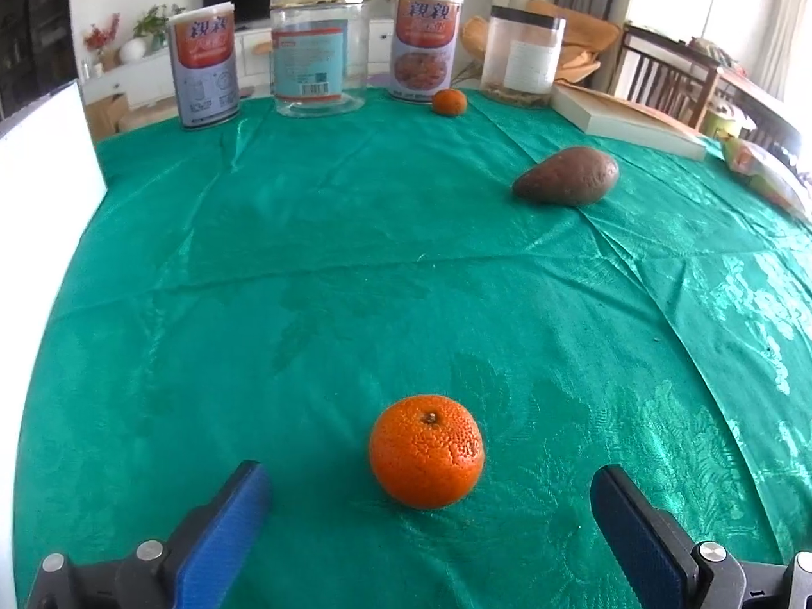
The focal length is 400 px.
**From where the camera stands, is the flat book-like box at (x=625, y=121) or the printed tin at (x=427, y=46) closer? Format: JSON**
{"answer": "printed tin"}

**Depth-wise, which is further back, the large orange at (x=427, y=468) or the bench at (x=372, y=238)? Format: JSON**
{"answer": "bench"}

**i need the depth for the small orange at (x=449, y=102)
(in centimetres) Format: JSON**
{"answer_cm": 30.3}

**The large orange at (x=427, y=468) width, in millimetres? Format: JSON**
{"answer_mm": 32}

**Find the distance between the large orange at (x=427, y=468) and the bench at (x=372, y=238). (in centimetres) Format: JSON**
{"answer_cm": 12.8}

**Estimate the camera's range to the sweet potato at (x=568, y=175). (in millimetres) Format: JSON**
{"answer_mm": 208}

